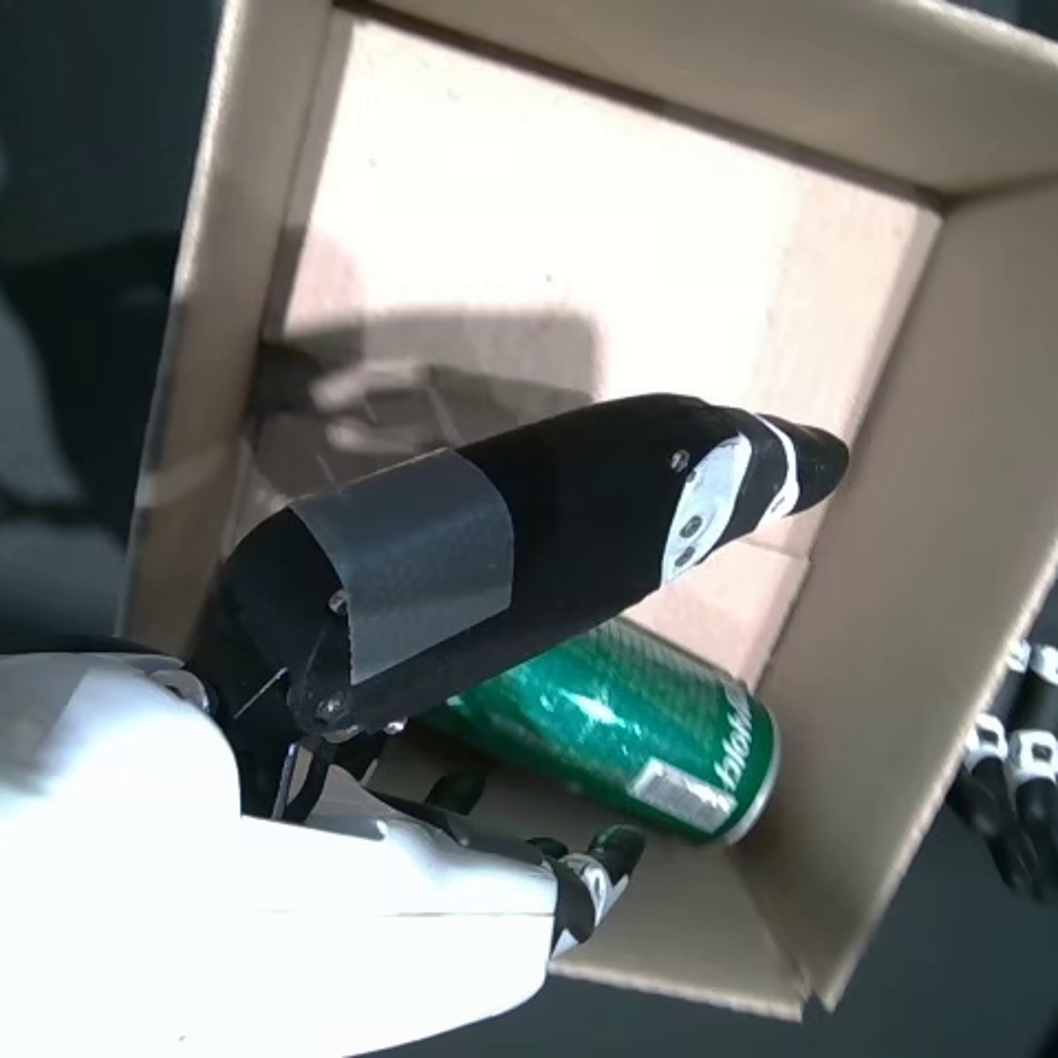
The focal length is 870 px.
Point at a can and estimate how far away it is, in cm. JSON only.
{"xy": [635, 715], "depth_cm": 23.9}
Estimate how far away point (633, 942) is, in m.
0.226
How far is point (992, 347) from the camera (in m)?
0.220
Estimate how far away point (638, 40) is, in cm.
20.4
